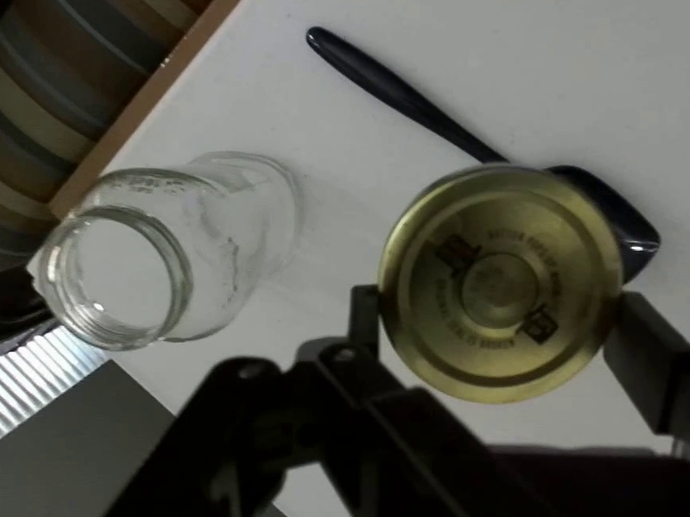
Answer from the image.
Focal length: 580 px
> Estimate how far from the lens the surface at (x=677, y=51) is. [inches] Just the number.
13.0
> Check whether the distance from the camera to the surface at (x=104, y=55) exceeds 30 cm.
Yep
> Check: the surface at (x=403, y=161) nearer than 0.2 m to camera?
Nope
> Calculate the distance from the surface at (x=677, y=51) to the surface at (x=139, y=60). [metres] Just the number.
0.371
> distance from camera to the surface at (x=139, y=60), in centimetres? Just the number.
44.9
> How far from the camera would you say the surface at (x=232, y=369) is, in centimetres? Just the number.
11.6
